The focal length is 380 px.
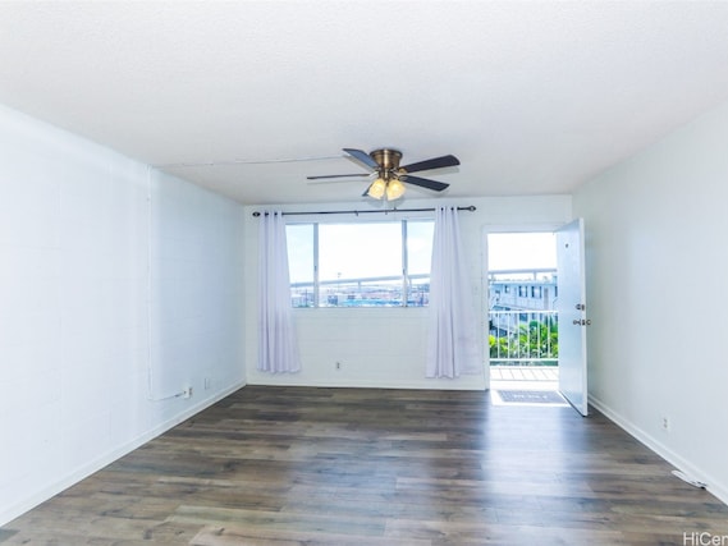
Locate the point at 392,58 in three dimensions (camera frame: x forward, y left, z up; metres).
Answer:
(1.68, -0.13, 0.95)

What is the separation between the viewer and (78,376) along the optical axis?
2634mm

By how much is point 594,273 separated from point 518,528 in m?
2.78

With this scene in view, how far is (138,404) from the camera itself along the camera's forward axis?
318 centimetres

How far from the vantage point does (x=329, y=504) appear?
227 centimetres

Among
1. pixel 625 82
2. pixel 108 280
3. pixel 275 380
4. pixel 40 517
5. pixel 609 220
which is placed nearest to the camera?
pixel 625 82

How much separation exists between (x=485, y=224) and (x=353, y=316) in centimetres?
199

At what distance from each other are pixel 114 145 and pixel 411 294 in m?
3.31

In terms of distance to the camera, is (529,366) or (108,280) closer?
(108,280)

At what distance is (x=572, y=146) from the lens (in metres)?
2.82

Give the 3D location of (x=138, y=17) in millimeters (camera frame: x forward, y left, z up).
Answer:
(1452, 838, 955)

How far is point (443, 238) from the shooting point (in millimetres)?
4489

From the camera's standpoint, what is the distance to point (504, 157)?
10.1 feet

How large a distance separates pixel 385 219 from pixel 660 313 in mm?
2977

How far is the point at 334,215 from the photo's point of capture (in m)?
4.86

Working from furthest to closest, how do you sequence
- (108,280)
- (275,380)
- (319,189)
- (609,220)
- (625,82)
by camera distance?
(275,380)
(319,189)
(609,220)
(108,280)
(625,82)

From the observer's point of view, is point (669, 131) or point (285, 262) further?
point (285, 262)

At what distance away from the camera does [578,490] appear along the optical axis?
2.31m

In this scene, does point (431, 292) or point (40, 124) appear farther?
point (431, 292)

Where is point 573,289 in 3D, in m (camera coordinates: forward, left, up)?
(3.82, -2.16, -0.17)

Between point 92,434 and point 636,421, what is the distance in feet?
13.7

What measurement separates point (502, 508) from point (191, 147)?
3184 mm

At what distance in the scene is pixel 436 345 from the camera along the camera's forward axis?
14.6 ft
